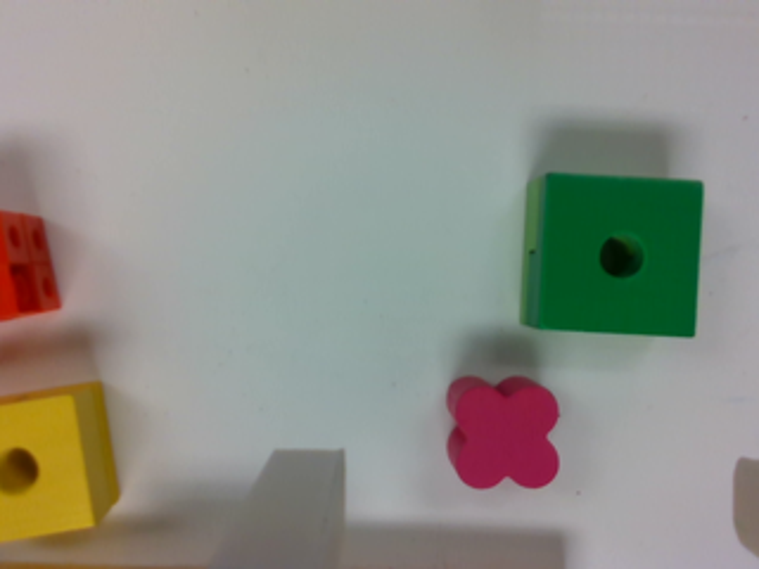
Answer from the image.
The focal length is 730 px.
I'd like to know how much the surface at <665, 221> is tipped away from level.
1°
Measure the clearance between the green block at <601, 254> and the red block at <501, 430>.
2.1 cm
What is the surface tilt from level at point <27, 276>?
88°
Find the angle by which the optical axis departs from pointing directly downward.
3°
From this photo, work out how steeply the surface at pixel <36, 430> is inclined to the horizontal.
1°
